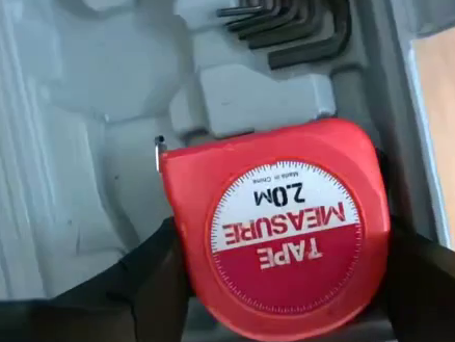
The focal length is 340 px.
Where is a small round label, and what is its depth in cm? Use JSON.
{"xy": [286, 228], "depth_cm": 8.2}
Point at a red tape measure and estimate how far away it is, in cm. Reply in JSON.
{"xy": [276, 192], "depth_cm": 8.1}
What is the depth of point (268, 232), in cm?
8.2
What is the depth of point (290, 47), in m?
0.094
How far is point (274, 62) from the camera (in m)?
0.093
